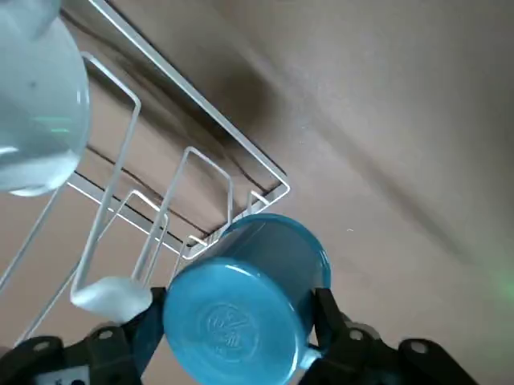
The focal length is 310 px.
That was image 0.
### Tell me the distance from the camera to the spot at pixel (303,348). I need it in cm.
12.6

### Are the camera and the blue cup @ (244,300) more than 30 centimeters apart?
No.

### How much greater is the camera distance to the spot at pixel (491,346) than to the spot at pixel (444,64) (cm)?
28.4

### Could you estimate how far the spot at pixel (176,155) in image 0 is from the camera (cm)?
25.1

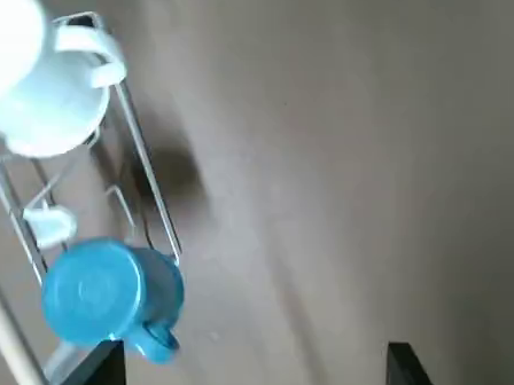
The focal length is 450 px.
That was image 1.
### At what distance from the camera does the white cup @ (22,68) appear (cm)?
21.9

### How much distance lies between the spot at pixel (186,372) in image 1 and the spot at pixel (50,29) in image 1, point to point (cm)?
37.2

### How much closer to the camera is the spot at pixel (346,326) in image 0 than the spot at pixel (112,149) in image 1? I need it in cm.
29.2

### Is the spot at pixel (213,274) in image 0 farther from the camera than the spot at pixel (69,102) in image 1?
No.

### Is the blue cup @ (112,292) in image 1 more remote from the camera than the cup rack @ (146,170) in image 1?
No.

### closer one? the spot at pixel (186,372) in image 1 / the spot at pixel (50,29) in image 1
spot at pixel (50,29) in image 1

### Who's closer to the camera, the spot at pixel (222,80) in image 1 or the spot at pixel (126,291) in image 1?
spot at pixel (126,291) in image 1

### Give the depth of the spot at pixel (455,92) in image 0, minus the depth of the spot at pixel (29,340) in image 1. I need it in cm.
-22.4

